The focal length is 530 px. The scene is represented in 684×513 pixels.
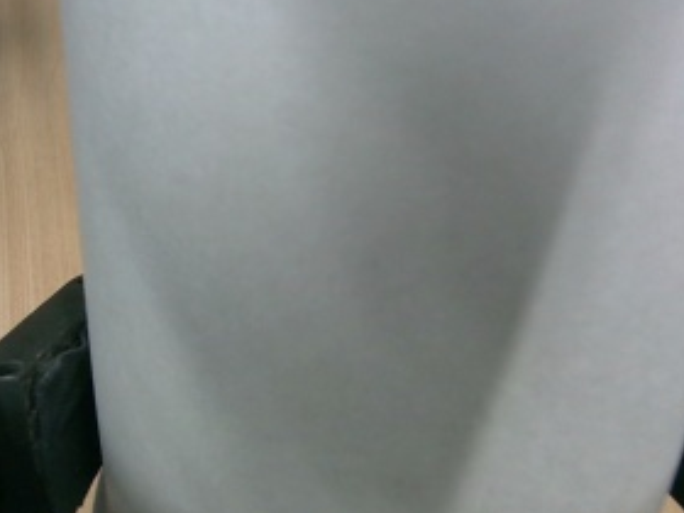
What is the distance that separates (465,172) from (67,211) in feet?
0.822

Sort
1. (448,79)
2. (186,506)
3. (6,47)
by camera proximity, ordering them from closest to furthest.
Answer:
(448,79) → (186,506) → (6,47)

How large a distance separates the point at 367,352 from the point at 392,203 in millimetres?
14

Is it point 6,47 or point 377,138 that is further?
point 6,47

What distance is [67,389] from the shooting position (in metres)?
0.066

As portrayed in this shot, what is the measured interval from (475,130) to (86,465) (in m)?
0.067

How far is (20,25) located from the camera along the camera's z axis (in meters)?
0.309

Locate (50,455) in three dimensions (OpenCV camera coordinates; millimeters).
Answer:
(-36, 24, 63)

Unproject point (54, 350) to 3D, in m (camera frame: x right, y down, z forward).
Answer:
(-0.037, 0.012, 0.066)

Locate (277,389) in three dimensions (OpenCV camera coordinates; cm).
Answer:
(-0.6, 1.3, 5.1)

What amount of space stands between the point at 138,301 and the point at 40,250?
0.216m

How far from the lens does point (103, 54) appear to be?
46 mm

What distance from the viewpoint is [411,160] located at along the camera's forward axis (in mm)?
41

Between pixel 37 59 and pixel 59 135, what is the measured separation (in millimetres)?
63

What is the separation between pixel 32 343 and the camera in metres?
0.067

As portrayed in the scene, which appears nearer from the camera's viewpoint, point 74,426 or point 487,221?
point 487,221

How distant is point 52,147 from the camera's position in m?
0.266

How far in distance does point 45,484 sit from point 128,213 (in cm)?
3.8

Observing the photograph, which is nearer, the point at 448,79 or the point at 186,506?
the point at 448,79

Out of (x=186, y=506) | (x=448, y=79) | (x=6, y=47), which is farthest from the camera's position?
(x=6, y=47)

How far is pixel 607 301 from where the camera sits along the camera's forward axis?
4.8cm

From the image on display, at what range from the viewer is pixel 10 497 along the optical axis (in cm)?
6.4

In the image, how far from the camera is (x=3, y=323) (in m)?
0.215
